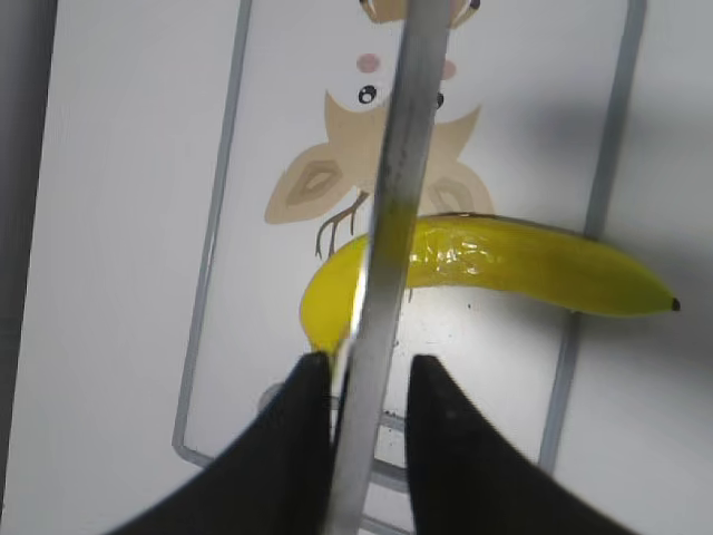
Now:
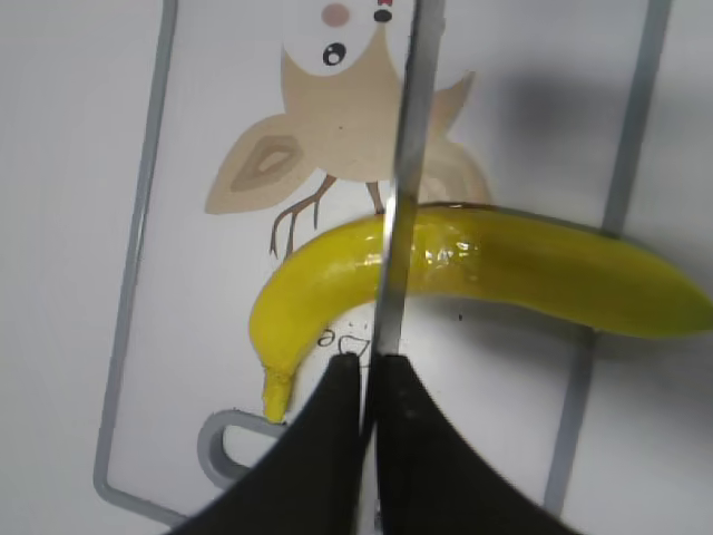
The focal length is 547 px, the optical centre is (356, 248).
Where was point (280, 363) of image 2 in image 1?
[323, 342]
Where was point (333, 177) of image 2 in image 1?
[366, 193]
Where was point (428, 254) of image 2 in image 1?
[439, 253]
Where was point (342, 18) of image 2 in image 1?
[373, 65]
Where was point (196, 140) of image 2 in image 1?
[257, 165]
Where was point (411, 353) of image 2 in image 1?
[430, 336]
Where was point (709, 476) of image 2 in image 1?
[680, 438]
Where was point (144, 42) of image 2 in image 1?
[216, 87]
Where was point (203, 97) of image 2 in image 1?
[263, 130]
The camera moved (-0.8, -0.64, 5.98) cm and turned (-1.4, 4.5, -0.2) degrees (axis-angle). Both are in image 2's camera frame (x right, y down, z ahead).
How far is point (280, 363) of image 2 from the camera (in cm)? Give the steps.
Match in image 1: (323, 342)
Lens distortion: small
Without the rotation = (323, 342) rotated by (1.4, -4.5, 0.2) degrees = (279, 329)
Shift in y = 329 - 363 = -34 px
Pixels from centre = 329 - 248 = 81 px
Depth = (focal length · move down - pixels from centre · move ahead) / shift = (547 · (-0.64) - 81 · 5.98) / (-34) = (-350.08 - 484.38) / (-34) = -834.46 / (-34) = 24.5 cm
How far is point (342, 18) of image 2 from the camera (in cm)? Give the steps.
Match in image 1: (373, 65)
Lens distortion: small
Without the rotation = (373, 65) rotated by (1.4, -4.5, 0.2) degrees = (331, 50)
Shift in y = 50 - 18 = 32 px
Pixels from centre = 50 - 248 = -198 px
Depth = (focal length · move down - pixels from centre · move ahead) / shift = (547 · (-0.64) - (-198) · 5.98) / 32 = (-350.08 - (-1184.04)) / 32 = 833.96 / 32 = 26.1 cm
